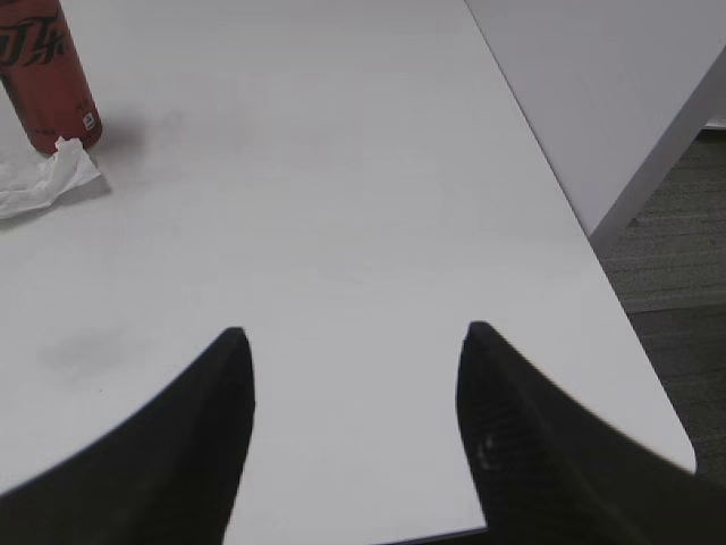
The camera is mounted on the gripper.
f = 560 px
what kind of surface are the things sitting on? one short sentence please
they're on a smooth white tabletop.
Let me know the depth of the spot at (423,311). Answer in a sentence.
The camera is separated from the spot at (423,311) by 39.6 centimetres.
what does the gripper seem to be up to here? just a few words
hovering open, not holding anything
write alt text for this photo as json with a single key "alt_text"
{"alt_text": "a mostly empty white table seen past two dark gripper fingers, with a red can and a crumpled white tissue at the upper left"}
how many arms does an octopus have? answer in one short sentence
an octopus has eight arms.
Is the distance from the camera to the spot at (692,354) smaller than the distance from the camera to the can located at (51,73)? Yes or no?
No
